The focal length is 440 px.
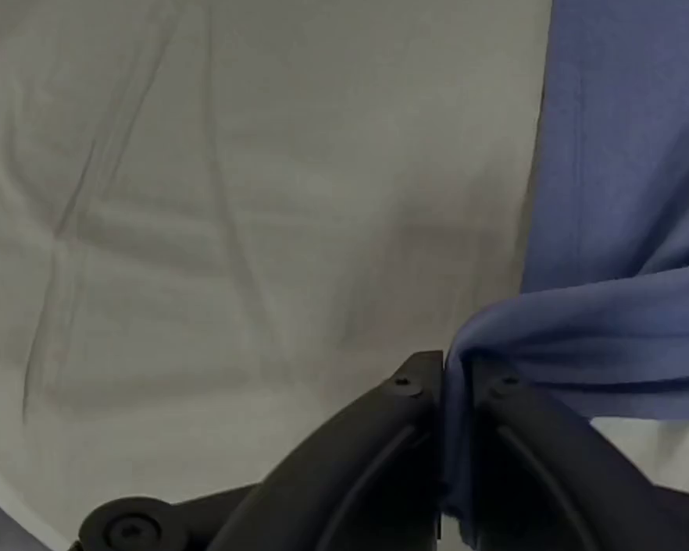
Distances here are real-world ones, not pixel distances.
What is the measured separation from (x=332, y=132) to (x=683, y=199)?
0.562 feet

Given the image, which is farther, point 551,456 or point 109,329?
point 109,329

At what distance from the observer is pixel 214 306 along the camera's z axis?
19.4 centimetres

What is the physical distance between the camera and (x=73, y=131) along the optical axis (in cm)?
25.8

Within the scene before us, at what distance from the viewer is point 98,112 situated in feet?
0.85

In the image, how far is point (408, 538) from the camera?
86 millimetres

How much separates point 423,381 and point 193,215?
155mm

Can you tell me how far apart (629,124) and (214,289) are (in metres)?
0.21

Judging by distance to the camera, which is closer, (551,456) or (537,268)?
(551,456)

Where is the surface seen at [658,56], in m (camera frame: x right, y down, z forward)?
(0.176, -0.119, 0.183)

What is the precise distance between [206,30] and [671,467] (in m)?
0.35

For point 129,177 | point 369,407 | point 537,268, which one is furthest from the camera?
point 129,177

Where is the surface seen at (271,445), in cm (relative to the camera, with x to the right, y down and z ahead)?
(-3.0, 6.7, 17.0)

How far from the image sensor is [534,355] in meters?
0.12

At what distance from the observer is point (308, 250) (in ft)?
0.64

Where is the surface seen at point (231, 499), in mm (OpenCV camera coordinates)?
(-21, 39, 72)

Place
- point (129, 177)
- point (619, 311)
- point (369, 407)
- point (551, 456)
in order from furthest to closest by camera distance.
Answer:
1. point (129, 177)
2. point (619, 311)
3. point (369, 407)
4. point (551, 456)

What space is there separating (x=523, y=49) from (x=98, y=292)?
262 millimetres

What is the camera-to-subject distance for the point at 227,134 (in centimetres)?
22.7

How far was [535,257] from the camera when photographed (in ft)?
0.56

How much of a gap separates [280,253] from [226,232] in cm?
3.0

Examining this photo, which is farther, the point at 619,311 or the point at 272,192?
the point at 272,192

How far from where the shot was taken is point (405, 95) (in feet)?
0.70
